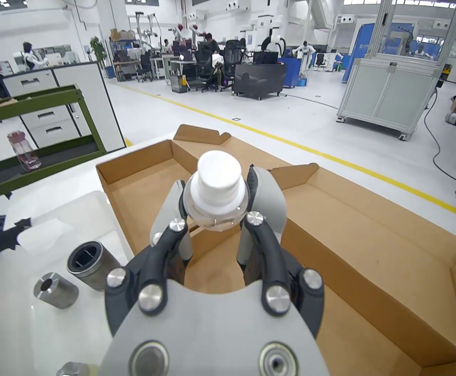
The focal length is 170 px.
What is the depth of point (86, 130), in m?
1.61
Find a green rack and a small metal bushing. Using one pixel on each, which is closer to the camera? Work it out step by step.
Green rack: pixel (53, 103), depth ≈ 70.9 cm
Small metal bushing: pixel (55, 288), depth ≈ 22.2 cm
Comparison: 22.2 < 70.9
Closer: small metal bushing
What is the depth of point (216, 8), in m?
5.20
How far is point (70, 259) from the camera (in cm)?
23.5
